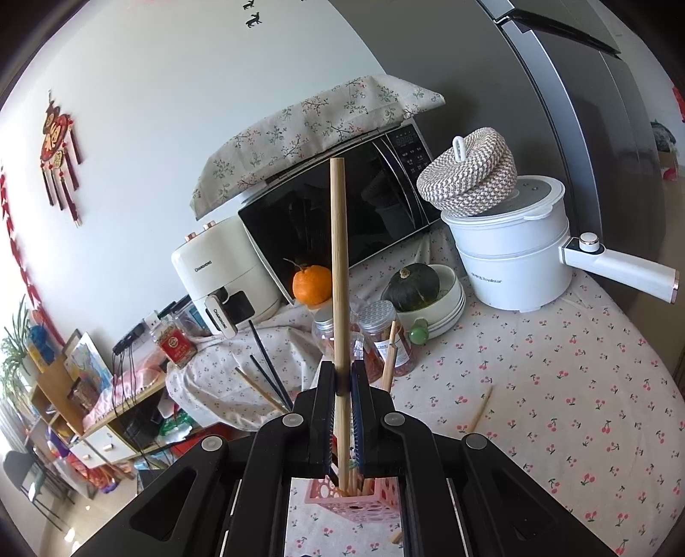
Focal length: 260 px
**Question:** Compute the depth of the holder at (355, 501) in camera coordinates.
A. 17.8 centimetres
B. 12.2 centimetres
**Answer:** A

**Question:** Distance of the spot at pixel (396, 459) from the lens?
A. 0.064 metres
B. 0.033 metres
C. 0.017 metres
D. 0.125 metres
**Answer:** A

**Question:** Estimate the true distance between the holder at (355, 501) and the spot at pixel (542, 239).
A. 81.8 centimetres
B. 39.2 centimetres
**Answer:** B

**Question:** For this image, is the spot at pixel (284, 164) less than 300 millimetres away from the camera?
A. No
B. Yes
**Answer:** A

